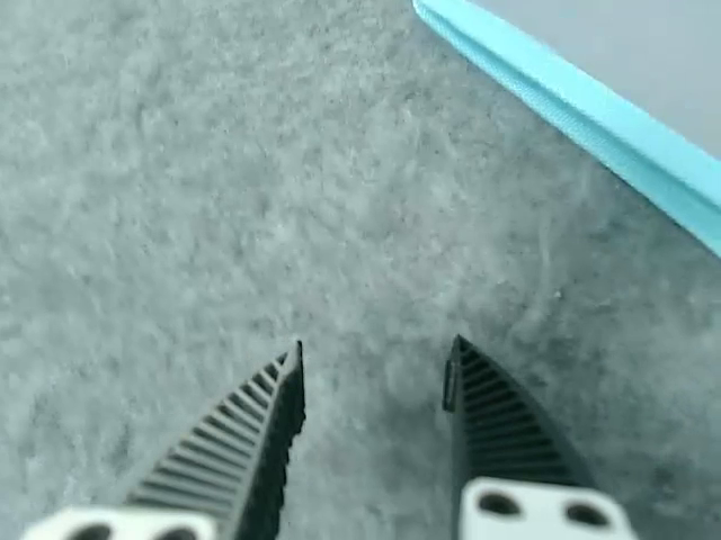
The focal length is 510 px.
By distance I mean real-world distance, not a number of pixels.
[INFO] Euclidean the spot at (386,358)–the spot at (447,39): 12 centimetres
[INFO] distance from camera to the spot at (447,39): 19 centimetres
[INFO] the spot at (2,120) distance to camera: 23 centimetres
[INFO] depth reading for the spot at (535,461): 9 centimetres
